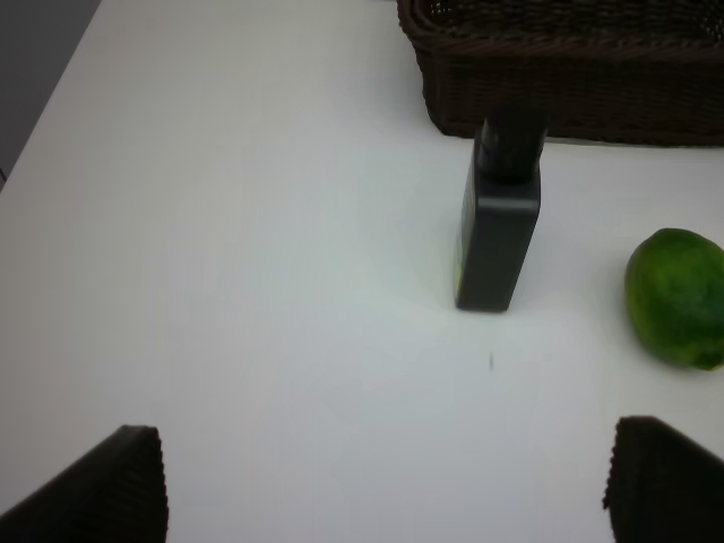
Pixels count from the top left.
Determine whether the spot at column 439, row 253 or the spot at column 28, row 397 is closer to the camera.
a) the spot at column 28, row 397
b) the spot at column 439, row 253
a
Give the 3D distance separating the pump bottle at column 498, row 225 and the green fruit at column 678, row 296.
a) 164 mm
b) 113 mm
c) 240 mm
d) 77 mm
b
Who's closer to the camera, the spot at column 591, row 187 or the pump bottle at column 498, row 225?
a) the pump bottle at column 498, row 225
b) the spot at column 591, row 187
a
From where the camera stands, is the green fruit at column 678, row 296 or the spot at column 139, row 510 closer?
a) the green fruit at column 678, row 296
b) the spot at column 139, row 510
b
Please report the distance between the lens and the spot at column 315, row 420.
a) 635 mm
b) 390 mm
b
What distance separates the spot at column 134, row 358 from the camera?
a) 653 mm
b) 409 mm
b
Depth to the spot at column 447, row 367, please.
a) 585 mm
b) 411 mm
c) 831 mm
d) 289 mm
b
